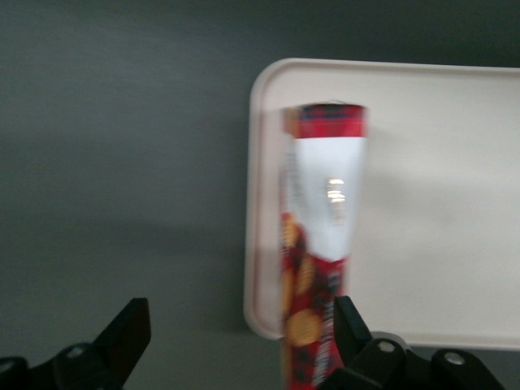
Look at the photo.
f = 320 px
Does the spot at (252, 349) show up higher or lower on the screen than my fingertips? The spot at (252, 349) is lower in the image.
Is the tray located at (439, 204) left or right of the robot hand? Right for the tray located at (439, 204).
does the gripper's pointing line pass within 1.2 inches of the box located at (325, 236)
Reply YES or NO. NO
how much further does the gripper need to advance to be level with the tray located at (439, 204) The tray located at (439, 204): 13.9 centimeters.
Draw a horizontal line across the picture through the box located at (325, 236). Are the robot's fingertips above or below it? In the picture, the robot's fingertips are below the box located at (325, 236).
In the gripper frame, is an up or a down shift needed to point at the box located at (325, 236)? The gripper should go up.
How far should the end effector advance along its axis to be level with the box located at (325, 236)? That'd be 4.0 centimeters.
